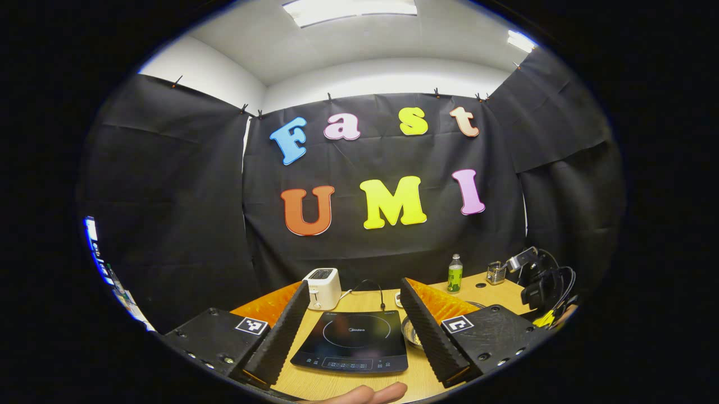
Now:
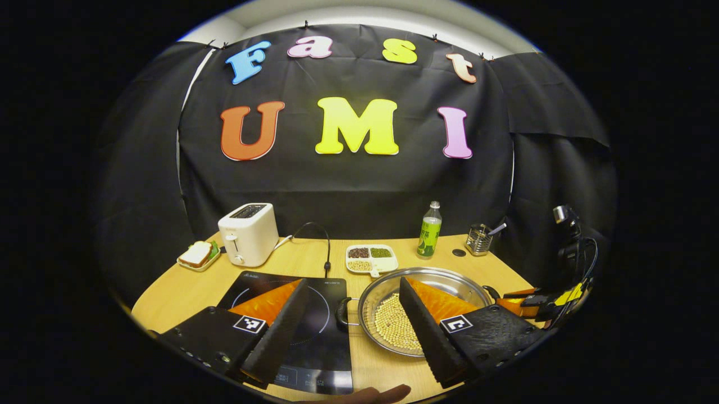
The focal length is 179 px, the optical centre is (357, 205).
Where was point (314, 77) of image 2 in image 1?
[352, 161]
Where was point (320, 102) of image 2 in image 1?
[361, 185]
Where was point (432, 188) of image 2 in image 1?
[457, 242]
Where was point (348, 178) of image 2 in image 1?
[392, 244]
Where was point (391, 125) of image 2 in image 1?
[418, 198]
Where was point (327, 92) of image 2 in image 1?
[365, 175]
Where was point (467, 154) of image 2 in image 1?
[481, 208]
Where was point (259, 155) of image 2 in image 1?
[320, 232]
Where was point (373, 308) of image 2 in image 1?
hidden
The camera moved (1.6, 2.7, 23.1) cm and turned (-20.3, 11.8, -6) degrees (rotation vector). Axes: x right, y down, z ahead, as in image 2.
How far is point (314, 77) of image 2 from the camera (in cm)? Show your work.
In image 1: (352, 161)
Lens distortion: too large to triangulate
Depth ≈ 56.4 cm
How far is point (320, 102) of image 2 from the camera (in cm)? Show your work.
In image 1: (361, 185)
Lens distortion: too large to triangulate
Depth ≈ 60.4 cm
